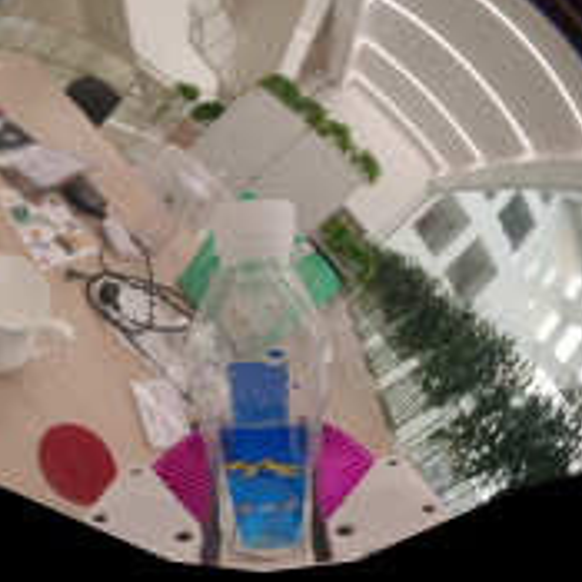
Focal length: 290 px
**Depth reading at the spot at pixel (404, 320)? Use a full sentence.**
Along the camera's viewing axis, the spot at pixel (404, 320) is 12.3 feet out.

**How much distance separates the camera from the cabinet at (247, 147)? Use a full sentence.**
Relative to the camera, the cabinet at (247, 147) sits at a depth of 8.5 feet.

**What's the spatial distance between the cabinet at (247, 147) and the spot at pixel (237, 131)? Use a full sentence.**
The direct distance between the cabinet at (247, 147) and the spot at pixel (237, 131) works out to 0.7 feet.

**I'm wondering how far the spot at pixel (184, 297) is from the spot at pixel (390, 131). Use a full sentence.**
Between the spot at pixel (390, 131) and the spot at pixel (184, 297), the distance is 25.1 feet.

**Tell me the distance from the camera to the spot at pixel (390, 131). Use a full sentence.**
The range from the camera to the spot at pixel (390, 131) is 20.8 feet.

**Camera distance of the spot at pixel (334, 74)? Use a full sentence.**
The spot at pixel (334, 74) appears at a camera distance of 19.4 feet.

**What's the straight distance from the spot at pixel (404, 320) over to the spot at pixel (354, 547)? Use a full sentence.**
The spot at pixel (354, 547) lies at a distance from the spot at pixel (404, 320) of about 13.1 feet.

